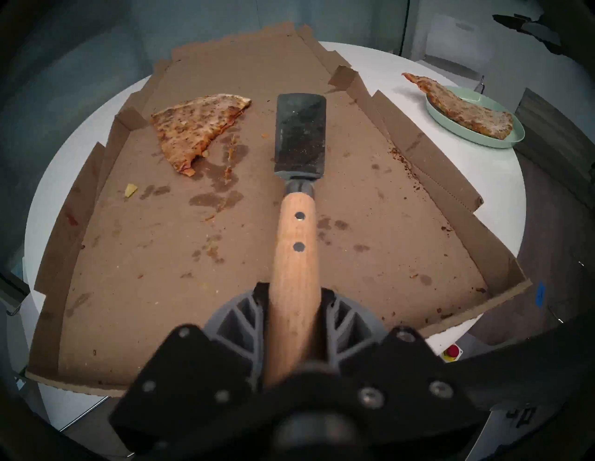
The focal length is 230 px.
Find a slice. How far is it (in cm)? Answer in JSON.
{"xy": [186, 127], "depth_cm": 33.1}
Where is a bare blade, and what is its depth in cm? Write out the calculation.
Pixel: (300, 135)
Edges: (275, 136), (325, 137)
Size in the image = √((325 − 275)² + (137 − 136)²) = 50 px
True size ≈ 4.7 cm
Depth = focal length × true size / size in the image = 230 × 4.7 / 50 = 21.6 cm
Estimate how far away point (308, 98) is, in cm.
22.0
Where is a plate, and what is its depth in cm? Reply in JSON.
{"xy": [467, 95], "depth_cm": 37.7}
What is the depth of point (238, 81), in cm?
45.5
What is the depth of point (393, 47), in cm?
150.3
